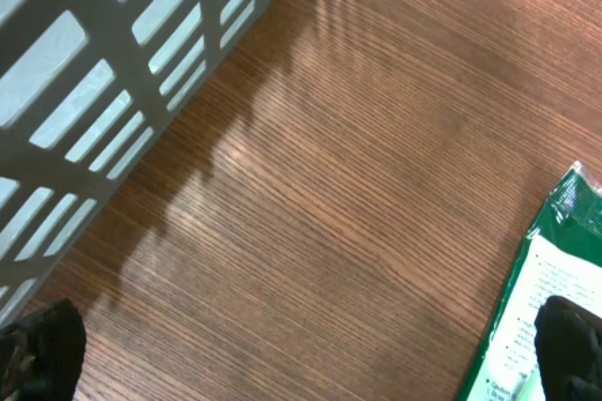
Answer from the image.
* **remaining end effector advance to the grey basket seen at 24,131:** 21 millimeters
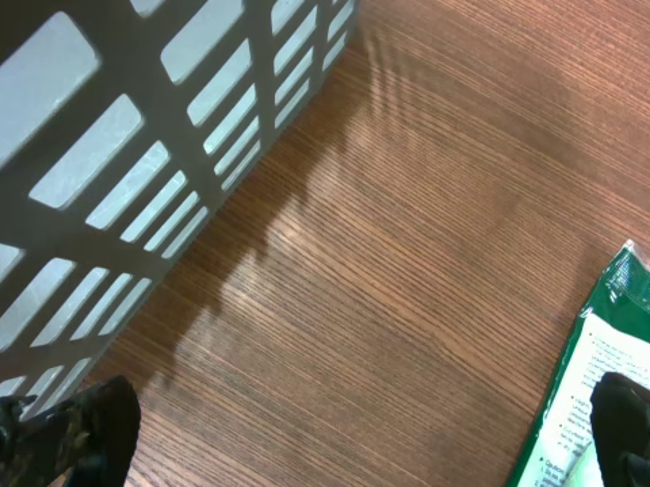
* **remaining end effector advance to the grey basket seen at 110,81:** 20 millimeters
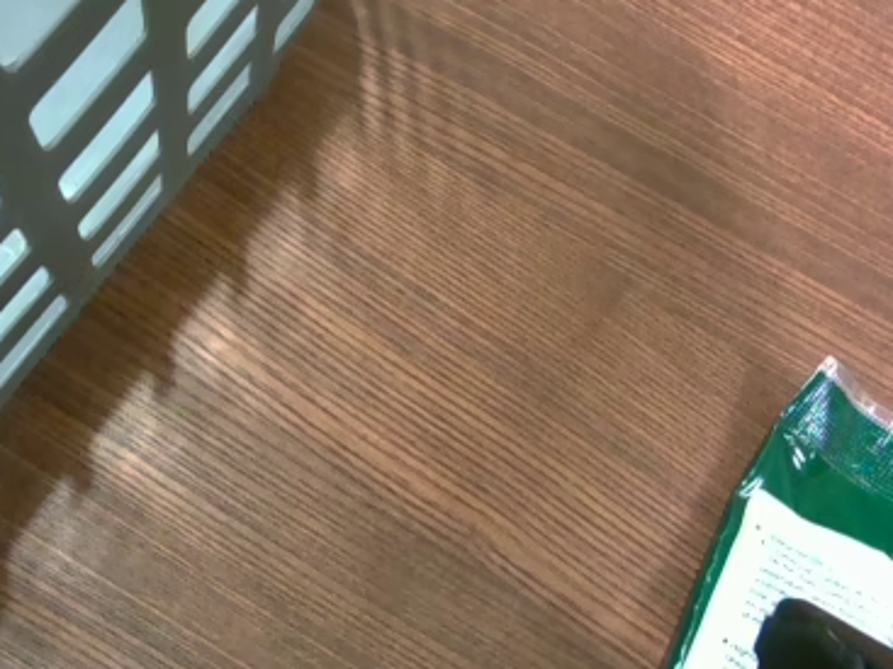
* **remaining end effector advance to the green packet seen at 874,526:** 116 millimeters
